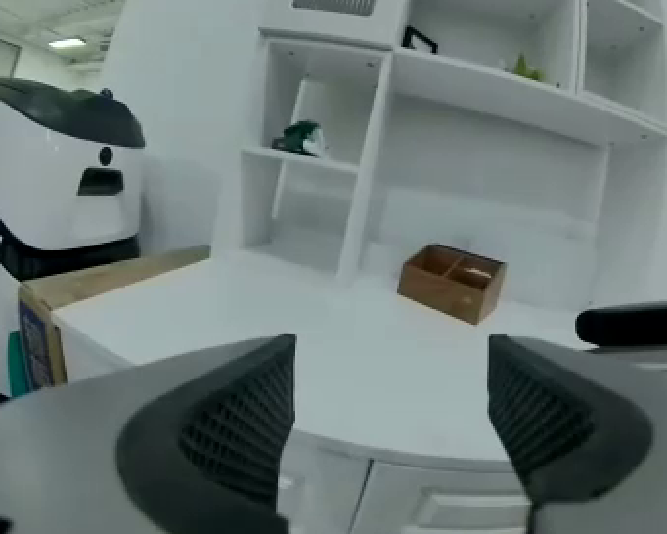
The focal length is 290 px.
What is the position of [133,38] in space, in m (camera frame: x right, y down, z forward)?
(-0.950, -0.940, 0.977)

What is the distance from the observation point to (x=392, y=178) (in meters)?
0.79

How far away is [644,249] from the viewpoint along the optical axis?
18.97 inches

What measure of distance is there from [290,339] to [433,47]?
0.85 meters

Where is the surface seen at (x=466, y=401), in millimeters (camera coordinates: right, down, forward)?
(146, 162, 317)

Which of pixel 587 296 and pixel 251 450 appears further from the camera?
pixel 587 296

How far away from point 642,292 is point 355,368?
710 mm

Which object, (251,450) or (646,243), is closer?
(251,450)

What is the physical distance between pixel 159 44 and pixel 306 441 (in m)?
1.43

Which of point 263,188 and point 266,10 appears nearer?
point 266,10

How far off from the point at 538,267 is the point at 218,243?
32.88 inches

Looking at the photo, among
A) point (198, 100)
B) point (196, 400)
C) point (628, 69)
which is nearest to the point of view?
point (196, 400)

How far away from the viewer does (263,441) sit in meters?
0.09

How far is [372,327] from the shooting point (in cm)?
47.9

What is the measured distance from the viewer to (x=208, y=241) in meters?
1.02

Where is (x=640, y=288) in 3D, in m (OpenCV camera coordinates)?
(0.726, 0.098, 0.497)

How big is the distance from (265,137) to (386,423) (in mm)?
622

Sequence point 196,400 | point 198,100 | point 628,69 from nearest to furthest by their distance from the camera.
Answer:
1. point 196,400
2. point 628,69
3. point 198,100

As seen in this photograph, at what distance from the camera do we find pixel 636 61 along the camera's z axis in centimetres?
41.0

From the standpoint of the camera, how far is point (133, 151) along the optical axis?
32.15 inches

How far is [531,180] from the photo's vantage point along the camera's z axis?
68.7 centimetres

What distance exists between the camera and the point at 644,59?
15.02 inches

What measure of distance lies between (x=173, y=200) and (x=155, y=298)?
0.75 metres
